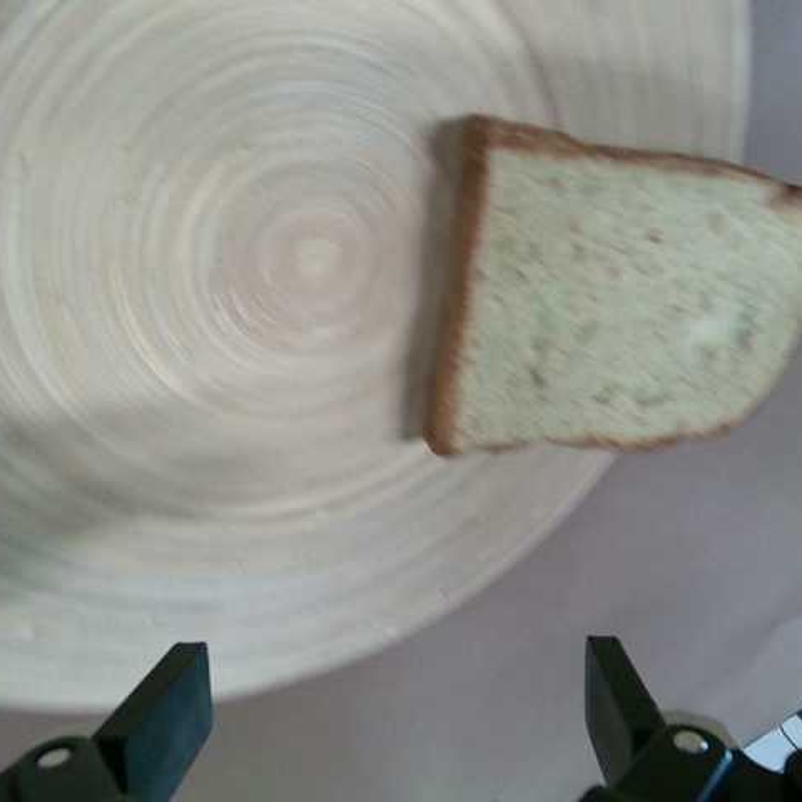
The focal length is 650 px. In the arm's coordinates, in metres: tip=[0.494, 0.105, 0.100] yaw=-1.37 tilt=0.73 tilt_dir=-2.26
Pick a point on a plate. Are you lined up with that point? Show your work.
Plate: pixel (152, 335)
Spot straight below the gripper: (276, 437)
Error right in the image: about -0.029 m
Error up in the image: about 0.052 m
Image right, in the arm's axes = (cos(yaw), sin(yaw)) = (cos(-1.37), sin(-1.37)) = (0.199, -0.980)
Image up, in the arm's axes = (-sin(yaw), cos(yaw)) = (0.980, 0.199)
Move = error right * image right + error up * image up = -0.029 * (0.199, -0.980) + 0.052 * (0.980, 0.199) = (0.045, 0.039) m
Target = tip + move = (0.494, 0.105) + (0.045, 0.039) = (0.539, 0.144) m
Length of the move = sqrt(0.045^2 + 0.039^2) = 0.060 m
Lined up (within 0.02 m)? 0.060 >= 0.02, so no
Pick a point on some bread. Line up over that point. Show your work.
Bread: pixel (622, 309)
Spot straight below the gripper: (276, 437)
Error right in the image: about 0.120 m
Error up in the image: about 0.039 m
Image right, in the arm's axes = (cos(yaw), sin(yaw)) = (cos(-1.37), sin(-1.37)) = (0.199, -0.980)
Image up, in the arm's axes = (-sin(yaw), cos(yaw)) = (0.980, 0.199)
Move = error right * image right + error up * image up = 0.120 * (0.199, -0.980) + 0.039 * (0.980, 0.199) = (0.062, -0.110) m
Target = tip + move = (0.494, 0.105) + (0.062, -0.110) = (0.556, -0.005) m
Length of the move = sqrt(0.062^2 + (-0.110)^2) = 0.126 m
Lined up before the move (within 0.02 m)? 0.126 >= 0.02, so no
